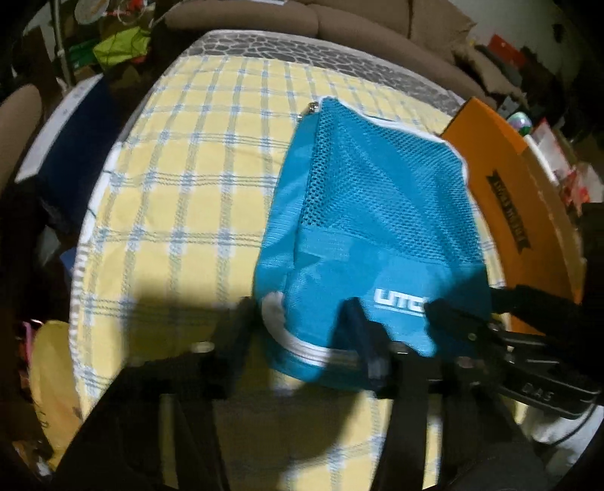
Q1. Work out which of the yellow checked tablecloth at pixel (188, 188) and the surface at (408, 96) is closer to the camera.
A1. The yellow checked tablecloth at pixel (188, 188)

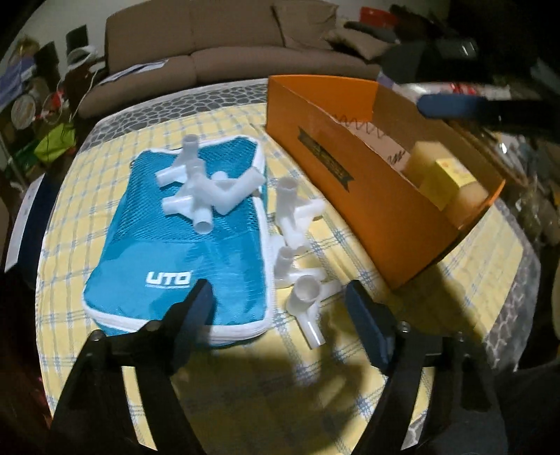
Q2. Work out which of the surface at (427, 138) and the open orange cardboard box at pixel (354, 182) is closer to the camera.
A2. The open orange cardboard box at pixel (354, 182)

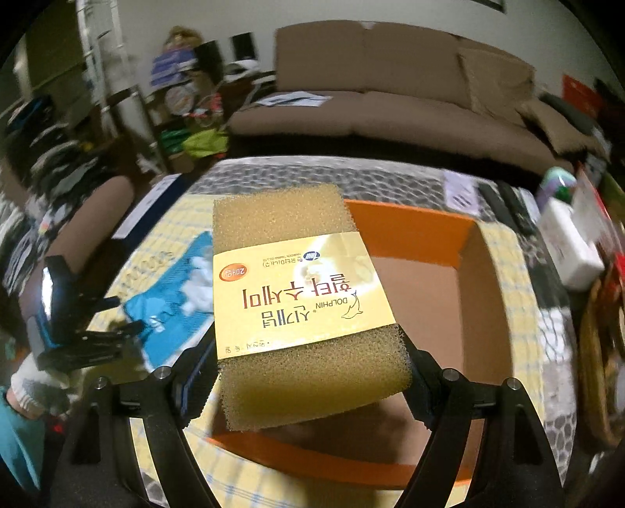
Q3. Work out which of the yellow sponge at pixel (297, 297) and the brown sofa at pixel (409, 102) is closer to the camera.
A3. The yellow sponge

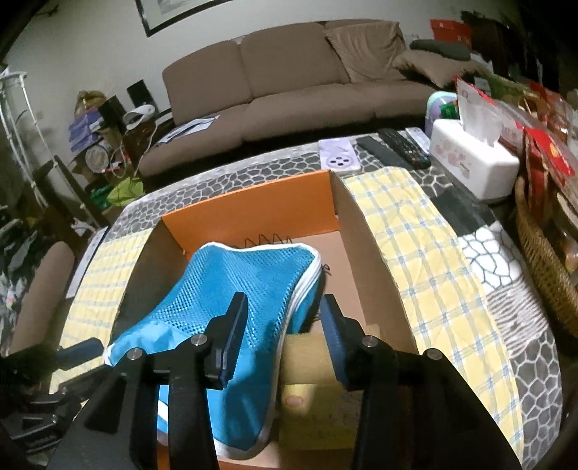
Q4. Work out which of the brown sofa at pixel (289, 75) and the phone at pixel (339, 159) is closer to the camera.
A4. The phone

